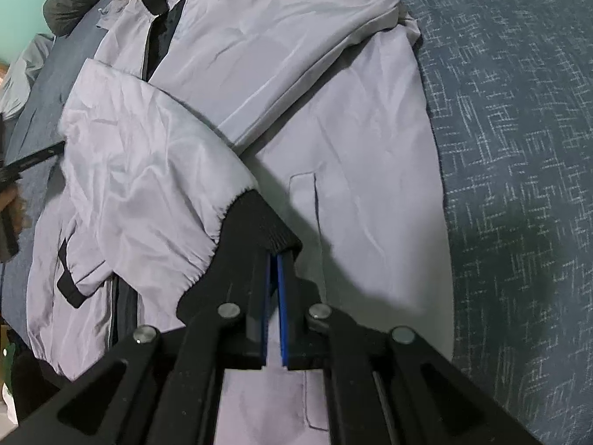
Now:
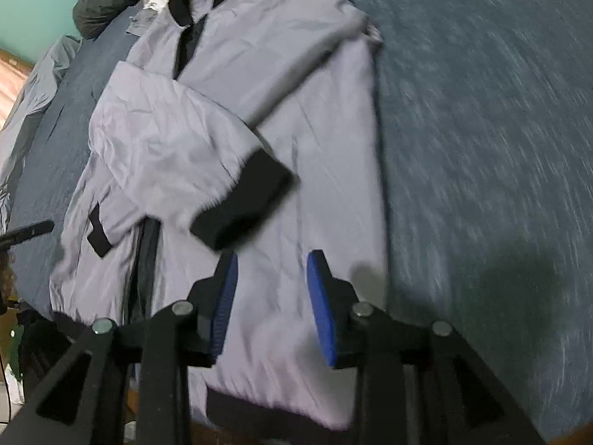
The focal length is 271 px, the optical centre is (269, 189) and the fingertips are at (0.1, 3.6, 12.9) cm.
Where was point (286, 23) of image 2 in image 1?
[290, 7]
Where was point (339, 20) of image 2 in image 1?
[363, 3]
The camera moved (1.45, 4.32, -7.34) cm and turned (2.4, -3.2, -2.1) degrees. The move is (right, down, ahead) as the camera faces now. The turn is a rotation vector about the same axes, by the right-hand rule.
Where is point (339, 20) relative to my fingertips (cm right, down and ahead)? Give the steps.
In image 1: (363, 3)
Lens distortion: too large to triangulate
Depth by eye ≈ 23.3 cm
Right of the camera ≈ 7.2 cm
Down from the camera ≈ -17.4 cm
From the fingertips = (right, down, depth) - fingertips = (7.2, -17.4, 23.3) - (0.1, 3.6, 12.9) = (7.1, -21.0, 10.4) cm
Between the fingers? no
